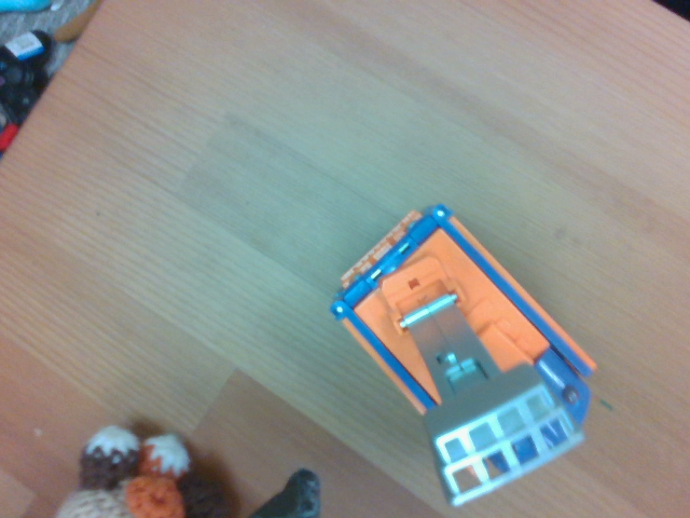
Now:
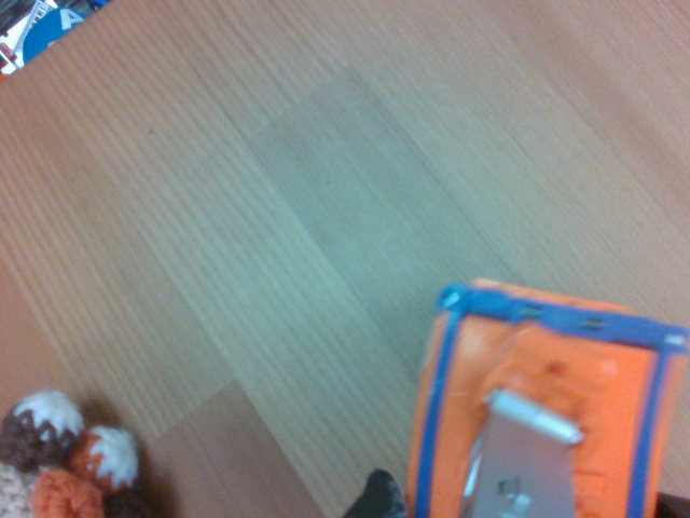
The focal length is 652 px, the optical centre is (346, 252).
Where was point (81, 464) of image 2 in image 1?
[147, 469]
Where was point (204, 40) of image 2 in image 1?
[110, 130]
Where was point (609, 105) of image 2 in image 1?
[420, 78]
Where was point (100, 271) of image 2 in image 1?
[103, 330]
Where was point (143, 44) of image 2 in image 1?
[64, 149]
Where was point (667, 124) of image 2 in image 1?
[463, 78]
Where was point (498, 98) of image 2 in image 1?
[344, 99]
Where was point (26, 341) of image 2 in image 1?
[68, 402]
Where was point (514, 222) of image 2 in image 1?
[387, 184]
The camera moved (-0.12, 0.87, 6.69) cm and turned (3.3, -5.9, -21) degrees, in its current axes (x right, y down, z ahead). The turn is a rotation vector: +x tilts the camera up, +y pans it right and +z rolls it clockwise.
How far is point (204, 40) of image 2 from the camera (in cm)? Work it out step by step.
Match in image 1: (110, 130)
Lens distortion: small
Corrected for the turn = (110, 130) rotated by (-3.3, 5.9, 21) degrees = (234, 109)
Disparity in y = 109 - 40 = 69 px
Pixels from centre = 109 - 252 = -143 px
Depth = (focal length * move down - pixels from centre * move ahead) / disparity = (652 * 0.87 - (-143) * 6.69) / 69 = (567.24 - (-956.67)) / 69 = 1523.91 / 69 = 22.1 cm
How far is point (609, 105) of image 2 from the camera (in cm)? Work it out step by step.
Match in image 1: (420, 78)
Lens distortion: small
Corrected for the turn = (420, 78) rotated by (-3.3, 5.9, 21) degrees = (538, 164)
Disparity in x = 538 - 609 = -71 px
Pixels from centre = 538 - 346 = 192 px
Depth = (focal length * move right - pixels from centre * move ahead) / disparity = (652 * (-0.12) - 192 * 6.69) / (-71) = (-78.24 - 1284.48) / (-71) = -1362.72 / (-71) = 19.2 cm
